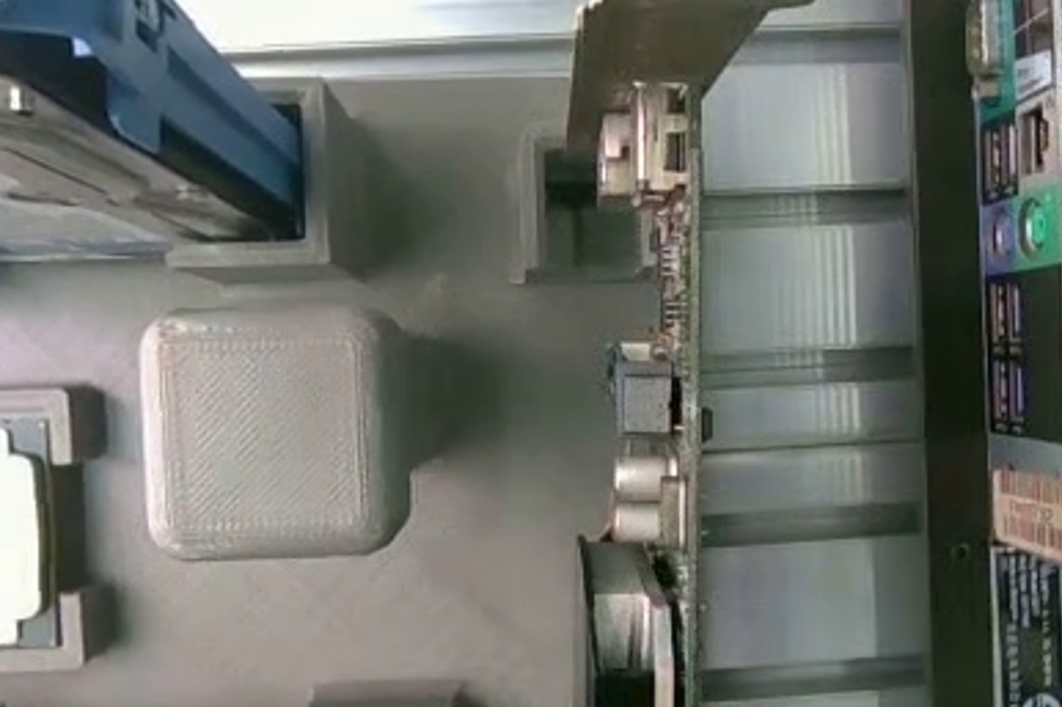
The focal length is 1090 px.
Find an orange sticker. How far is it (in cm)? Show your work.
Pixel: (1035, 504)
Edge pixels: (1033, 474), (1033, 551)
Size in pixels = 551 - 474 = 77 px
True size ≈ 1.7 cm
Distance = focal length × true size / size in pixels = 1090 × 1.7 / 77 = 24.1 cm
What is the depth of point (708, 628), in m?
0.278
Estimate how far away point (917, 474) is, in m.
0.272
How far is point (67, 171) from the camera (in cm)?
15.3
